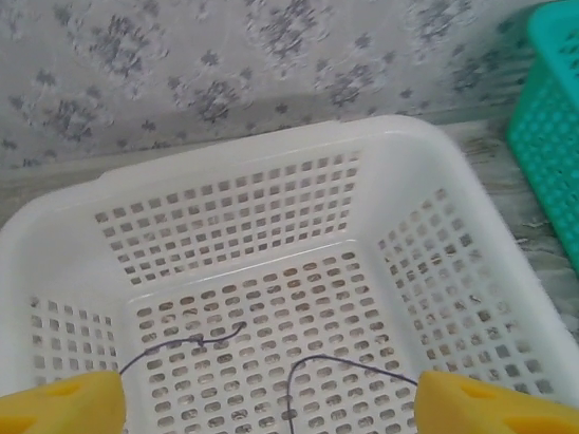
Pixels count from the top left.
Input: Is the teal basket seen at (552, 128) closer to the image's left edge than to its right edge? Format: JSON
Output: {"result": "no"}
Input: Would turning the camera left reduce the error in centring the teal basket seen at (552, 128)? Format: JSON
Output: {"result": "no"}
